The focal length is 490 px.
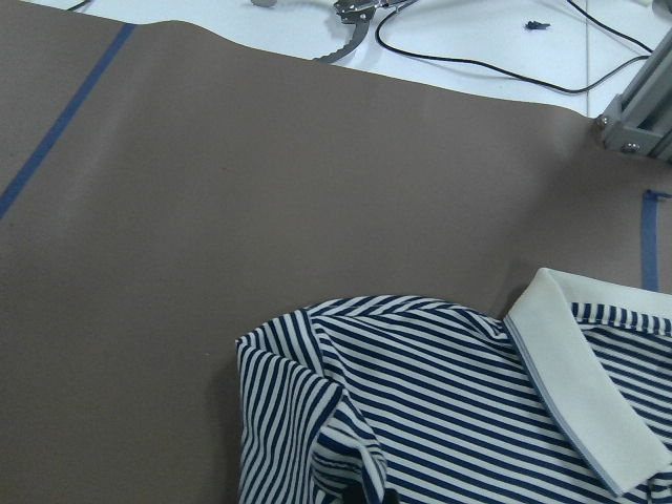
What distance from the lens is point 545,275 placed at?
0.919 ft

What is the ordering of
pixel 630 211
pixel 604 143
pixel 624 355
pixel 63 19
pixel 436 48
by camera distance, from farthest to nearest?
pixel 436 48
pixel 63 19
pixel 604 143
pixel 630 211
pixel 624 355

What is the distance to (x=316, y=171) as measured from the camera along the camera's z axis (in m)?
0.328

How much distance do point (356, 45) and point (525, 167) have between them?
28.1 cm

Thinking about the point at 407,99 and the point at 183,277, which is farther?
the point at 407,99

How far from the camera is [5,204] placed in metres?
0.305

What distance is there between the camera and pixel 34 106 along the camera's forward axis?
34.4 centimetres

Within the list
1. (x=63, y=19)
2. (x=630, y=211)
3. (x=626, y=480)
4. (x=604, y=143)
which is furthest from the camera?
(x=63, y=19)

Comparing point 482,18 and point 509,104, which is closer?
point 509,104

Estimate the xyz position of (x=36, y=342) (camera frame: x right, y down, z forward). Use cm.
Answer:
(-16.3, 4.8, 26.5)

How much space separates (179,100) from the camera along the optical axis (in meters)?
0.352

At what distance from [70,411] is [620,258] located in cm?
33.0

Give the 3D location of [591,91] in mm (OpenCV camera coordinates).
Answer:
(277, -177, 528)

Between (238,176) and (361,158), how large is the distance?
0.084m

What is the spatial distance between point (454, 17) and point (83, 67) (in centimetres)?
41.6

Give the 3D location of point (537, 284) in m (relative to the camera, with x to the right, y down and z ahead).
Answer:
(0.115, 0.017, 0.280)

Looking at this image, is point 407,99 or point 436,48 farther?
point 436,48

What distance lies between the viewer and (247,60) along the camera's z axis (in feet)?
1.227

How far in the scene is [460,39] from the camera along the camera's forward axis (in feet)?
1.836

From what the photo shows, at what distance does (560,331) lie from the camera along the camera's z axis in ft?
0.885

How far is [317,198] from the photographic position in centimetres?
31.8

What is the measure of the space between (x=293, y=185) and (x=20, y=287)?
0.563 ft

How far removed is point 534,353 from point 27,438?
0.873 feet
